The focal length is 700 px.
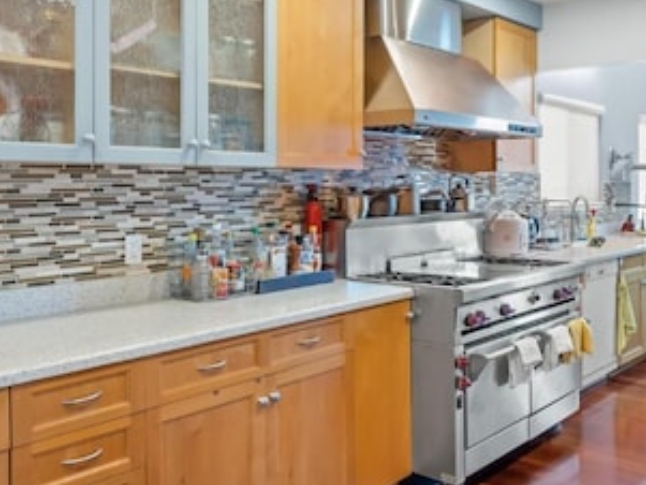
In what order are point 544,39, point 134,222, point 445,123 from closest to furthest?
point 134,222
point 445,123
point 544,39

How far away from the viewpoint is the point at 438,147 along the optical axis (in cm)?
419

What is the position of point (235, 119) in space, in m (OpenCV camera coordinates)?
(-0.34, -0.49, 2.72)

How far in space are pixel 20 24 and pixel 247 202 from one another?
1.25 m

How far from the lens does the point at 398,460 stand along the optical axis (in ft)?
9.62

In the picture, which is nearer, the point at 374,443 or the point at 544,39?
the point at 374,443

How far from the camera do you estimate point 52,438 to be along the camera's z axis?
1868 mm

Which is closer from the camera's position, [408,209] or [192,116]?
[192,116]

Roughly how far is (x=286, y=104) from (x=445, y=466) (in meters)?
1.63

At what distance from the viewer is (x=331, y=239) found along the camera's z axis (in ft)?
10.9

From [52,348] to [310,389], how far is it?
3.01ft

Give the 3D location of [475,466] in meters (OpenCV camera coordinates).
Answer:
(0.65, 0.94, 3.02)

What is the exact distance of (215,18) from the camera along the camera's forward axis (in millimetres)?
2631

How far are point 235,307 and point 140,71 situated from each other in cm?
89

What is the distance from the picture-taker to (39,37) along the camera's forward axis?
2.16 meters

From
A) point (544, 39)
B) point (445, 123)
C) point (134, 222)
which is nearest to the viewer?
point (134, 222)

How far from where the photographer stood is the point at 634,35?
13.5ft

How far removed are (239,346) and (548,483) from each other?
5.34 feet

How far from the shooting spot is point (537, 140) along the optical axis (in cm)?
463

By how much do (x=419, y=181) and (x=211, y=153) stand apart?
1749mm

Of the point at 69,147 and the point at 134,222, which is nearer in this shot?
the point at 69,147

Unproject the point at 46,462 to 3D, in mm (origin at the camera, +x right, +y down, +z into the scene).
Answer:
(-693, 547, 1866)

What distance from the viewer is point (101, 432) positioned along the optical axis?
196cm
